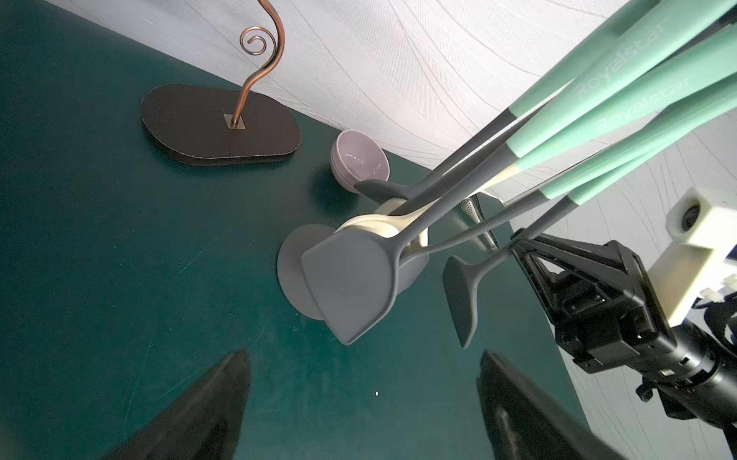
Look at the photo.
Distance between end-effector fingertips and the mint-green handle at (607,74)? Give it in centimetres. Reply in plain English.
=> 14.5 centimetres in a straight line.
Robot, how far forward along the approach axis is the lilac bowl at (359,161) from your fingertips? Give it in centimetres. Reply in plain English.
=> Around 43.3 centimetres forward.
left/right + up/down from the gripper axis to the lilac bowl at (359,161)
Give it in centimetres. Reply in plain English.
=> It's 0.9 centimetres to the left and 4.0 centimetres down.
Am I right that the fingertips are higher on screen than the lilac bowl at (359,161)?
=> No.
